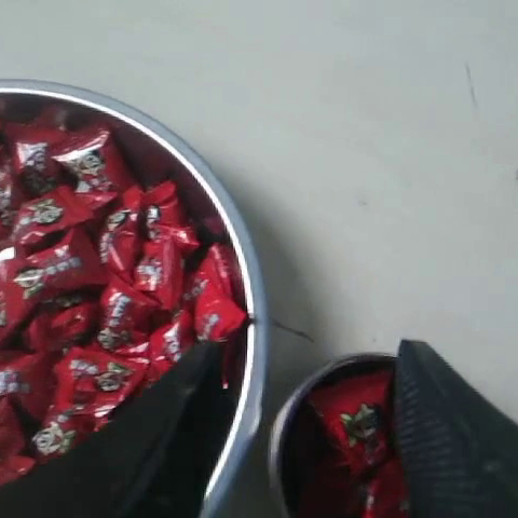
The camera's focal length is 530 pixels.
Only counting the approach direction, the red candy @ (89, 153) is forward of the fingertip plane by 14.3 cm.
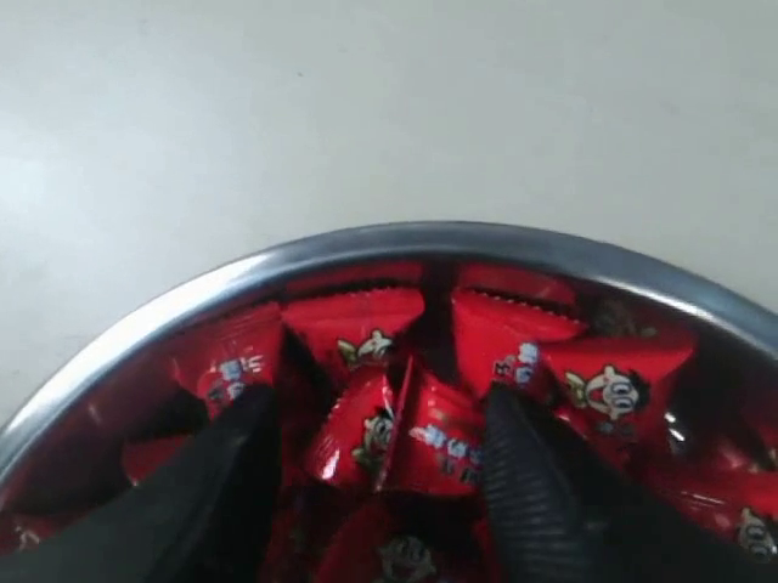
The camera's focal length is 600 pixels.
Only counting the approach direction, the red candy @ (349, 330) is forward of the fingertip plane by 1.5 cm.
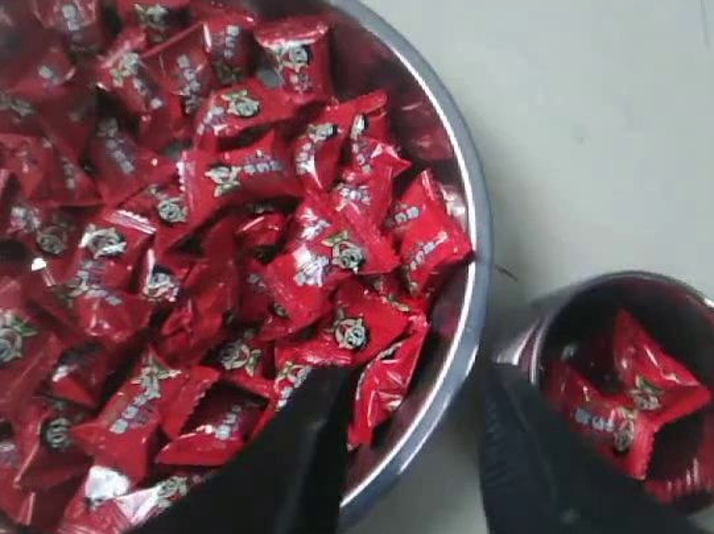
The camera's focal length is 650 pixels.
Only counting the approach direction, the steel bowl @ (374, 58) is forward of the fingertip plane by 16.6 cm.
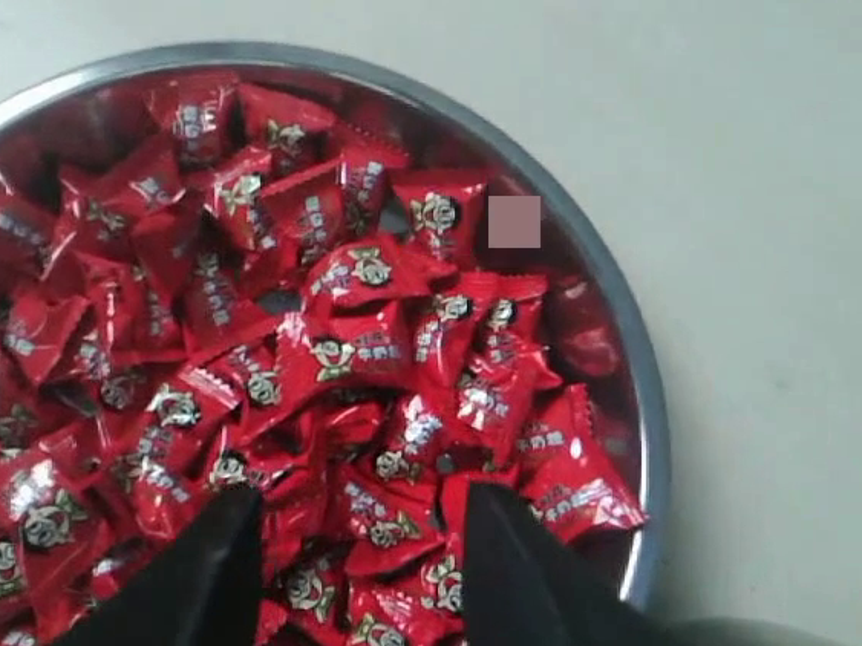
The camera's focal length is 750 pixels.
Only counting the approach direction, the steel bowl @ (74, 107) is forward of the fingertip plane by 13.7 cm.
